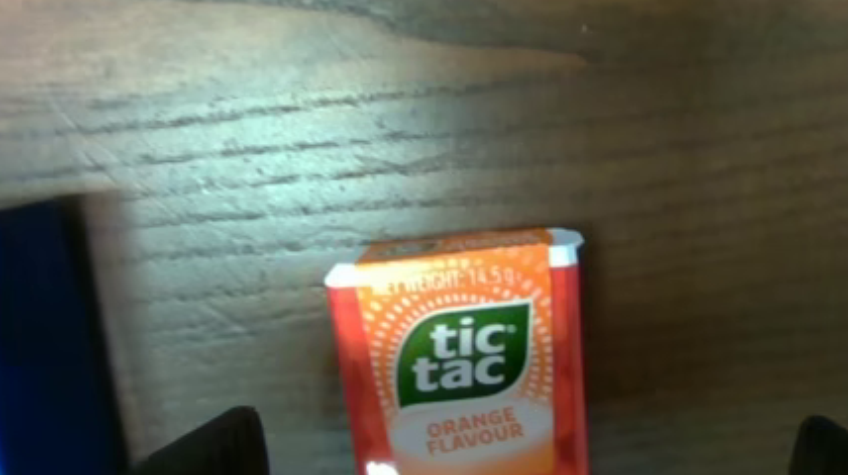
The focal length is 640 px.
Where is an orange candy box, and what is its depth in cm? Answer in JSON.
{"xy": [456, 311], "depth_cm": 9.9}
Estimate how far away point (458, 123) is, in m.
0.10
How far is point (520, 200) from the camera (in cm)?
10.8
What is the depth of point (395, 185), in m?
0.11
